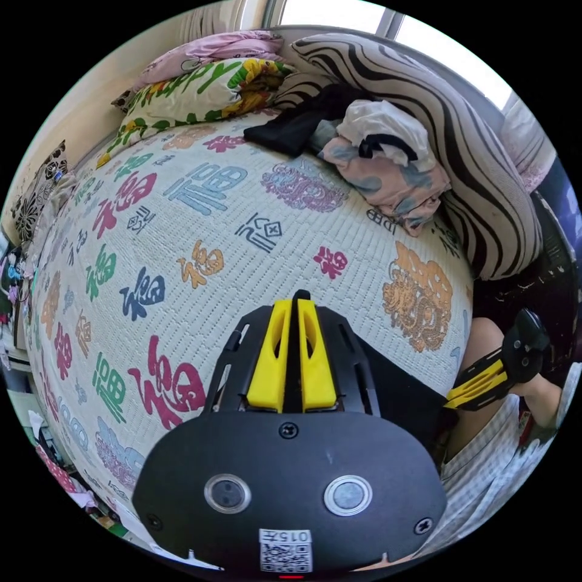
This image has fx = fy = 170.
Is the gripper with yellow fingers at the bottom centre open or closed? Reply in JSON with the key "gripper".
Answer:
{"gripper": "closed"}
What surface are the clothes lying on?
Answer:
A bed with a patterned cover
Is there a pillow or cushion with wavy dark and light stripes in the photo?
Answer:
Yes, there is one with wavy dark and light stripes near the back right.
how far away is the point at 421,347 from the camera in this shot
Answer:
Roughly 8.3 inches
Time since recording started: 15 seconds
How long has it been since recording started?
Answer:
It has been 15 seconds since recording started.
